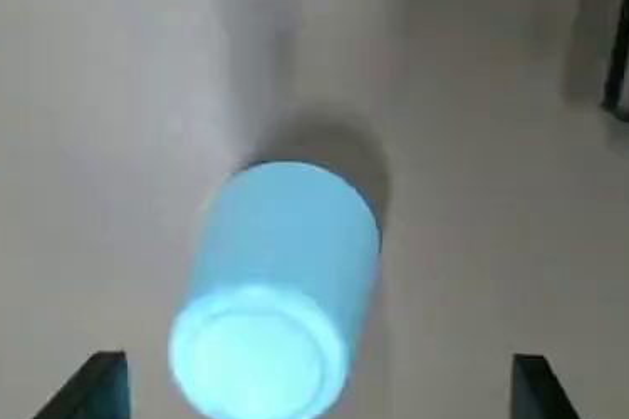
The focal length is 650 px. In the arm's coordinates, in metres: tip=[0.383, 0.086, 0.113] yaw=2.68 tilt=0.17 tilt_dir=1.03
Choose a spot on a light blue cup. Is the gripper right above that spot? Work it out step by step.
Light blue cup: pixel (267, 325)
Spot straight below the gripper: (335, 278)
Offset right in the picture ~ -0.019 m
Offset up in the picture ~ -0.007 m
Picture right, in the arm's axes = (cos(yaw), sin(yaw)) = (cos(2.68), sin(2.68)) = (-0.895, 0.445)
Picture up, in the arm's axes = (-sin(yaw), cos(yaw)) = (-0.445, -0.895)
Move = offset right * picture right + offset up * picture up = -0.019 * (-0.895, 0.445) + (-0.007) * (-0.445, -0.895) = (0.020, -0.002) m
Goal = tip + move = (0.383, 0.086) + (0.020, -0.002) = (0.403, 0.084) m
Length of the move = sqrt(0.020**2 + (-0.002)**2) = 0.02010 m
Lined up (within 0.02 m)? 0.02010 >= 0.02, so no
